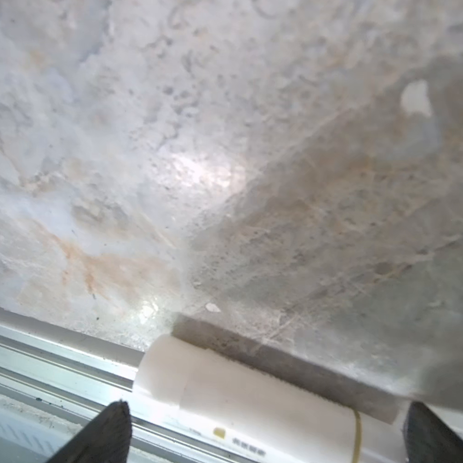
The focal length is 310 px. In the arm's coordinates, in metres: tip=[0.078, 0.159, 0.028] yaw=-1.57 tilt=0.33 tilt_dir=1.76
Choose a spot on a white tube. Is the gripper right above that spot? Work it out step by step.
White tube: at (212, 397)
Going straight down, the gripper lands at: (263, 398)
Gap right in the picture ≈ -0.017 m
Gap up in the picture ≈ -0.002 m
Picture right, in the arm's axes = (cos(yaw), sin(yaw)) = (cos(-1.57), sin(-1.57)) = (0.001, -1.000)
Picture up, in the arm's axes = (-sin(yaw), cos(yaw)) = (1.000, 0.001)
Move = gap right × picture right + gap up × picture up = -0.017 × (0.001, -1.000) + (-0.002) × (1.000, 0.001) = (-0.002, 0.017) m
Goal = tip + move = (0.078, 0.159) + (-0.002, 0.017) = (0.076, 0.176) m
Length of the move = √((-0.002)² + 0.017²) = 0.017 m
Lined up (within 0.02 m)? 0.017 < 0.02, so yes
